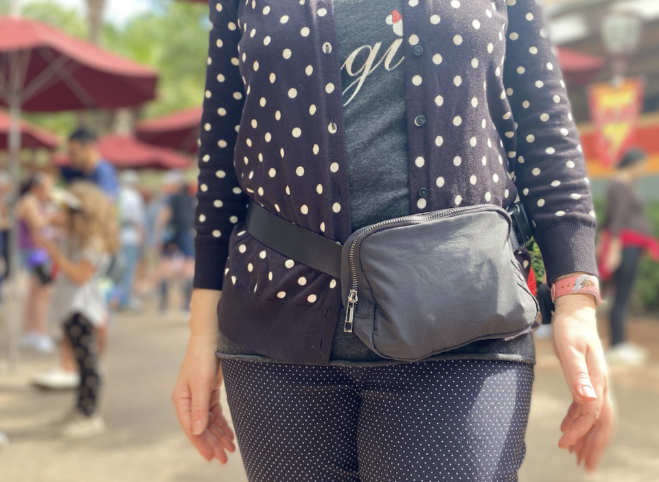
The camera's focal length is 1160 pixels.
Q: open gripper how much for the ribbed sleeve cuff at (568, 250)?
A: Roughly 0.06 m
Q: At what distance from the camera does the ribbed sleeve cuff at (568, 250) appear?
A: Roughly 1.27 m
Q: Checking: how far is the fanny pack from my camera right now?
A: Roughly 1.22 m
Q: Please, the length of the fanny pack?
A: Roughly 0.31 m
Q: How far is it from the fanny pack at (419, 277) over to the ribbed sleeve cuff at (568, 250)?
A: Roughly 0.18 m
